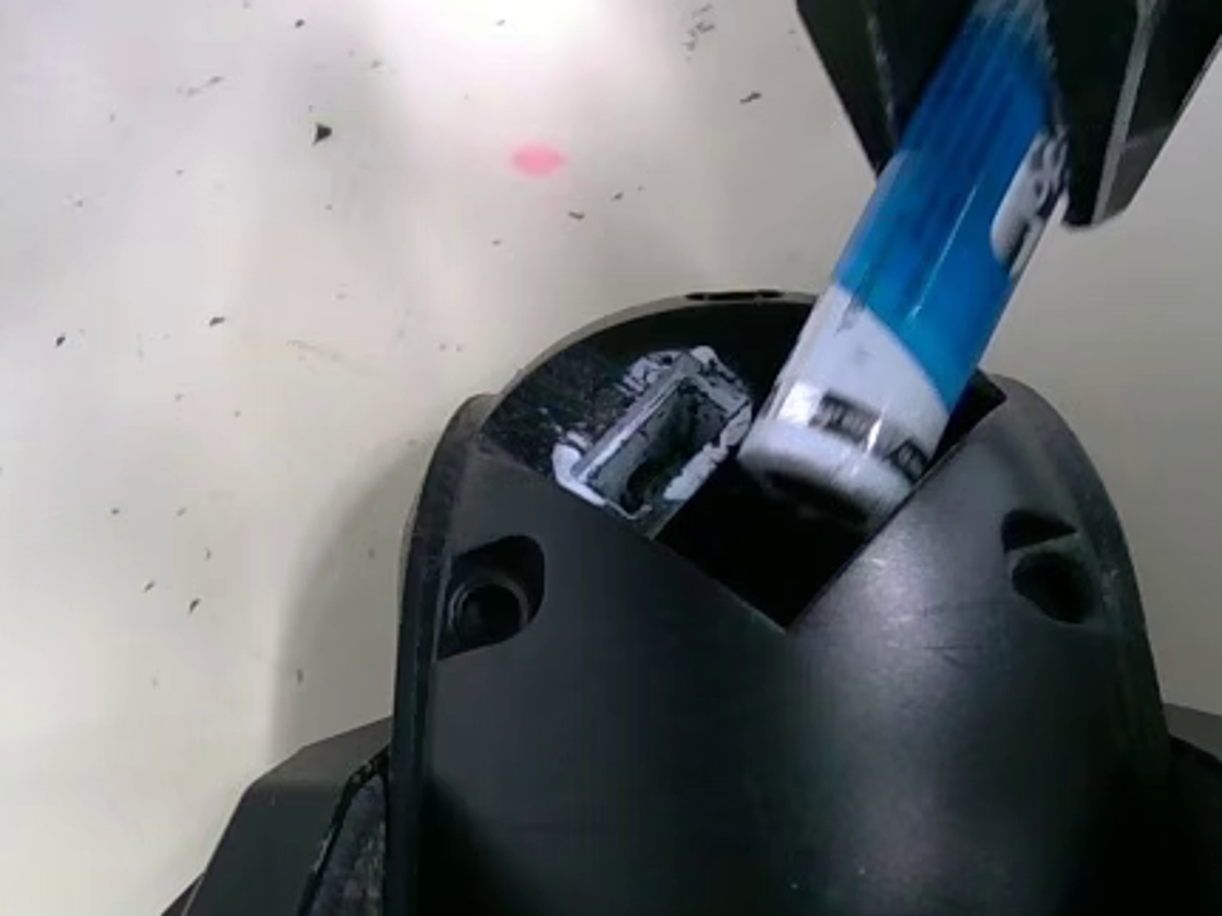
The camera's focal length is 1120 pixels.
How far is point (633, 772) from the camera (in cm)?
7.8
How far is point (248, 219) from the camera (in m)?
0.138
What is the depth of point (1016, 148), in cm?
8.5
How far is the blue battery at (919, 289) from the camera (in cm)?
8.6
